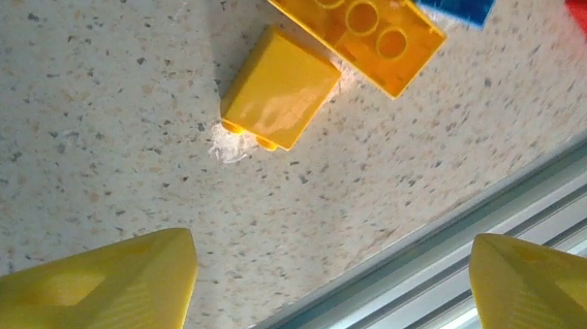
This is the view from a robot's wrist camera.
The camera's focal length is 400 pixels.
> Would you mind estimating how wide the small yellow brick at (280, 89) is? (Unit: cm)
Around 3.3 centimetres across.
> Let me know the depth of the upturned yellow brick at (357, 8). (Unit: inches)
Depth: 5.6 inches.
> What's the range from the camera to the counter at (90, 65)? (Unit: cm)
The counter at (90, 65) sits about 14.5 centimetres away.
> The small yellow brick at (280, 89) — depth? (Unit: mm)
The small yellow brick at (280, 89) sits about 152 millimetres away.
